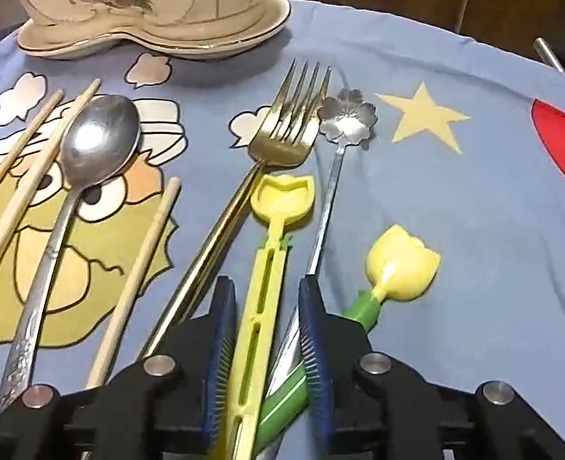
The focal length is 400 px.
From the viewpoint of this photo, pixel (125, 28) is 20.2 centimetres away.
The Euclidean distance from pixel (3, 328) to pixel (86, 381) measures 4.3 centimetres.
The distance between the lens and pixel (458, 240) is 14.8 centimetres.
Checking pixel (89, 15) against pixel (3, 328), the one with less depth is pixel (3, 328).
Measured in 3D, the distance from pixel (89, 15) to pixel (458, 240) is 22.5 centimetres.
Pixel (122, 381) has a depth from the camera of 6.9 centimetres.
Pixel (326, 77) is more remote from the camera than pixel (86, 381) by 7.7 centimetres.
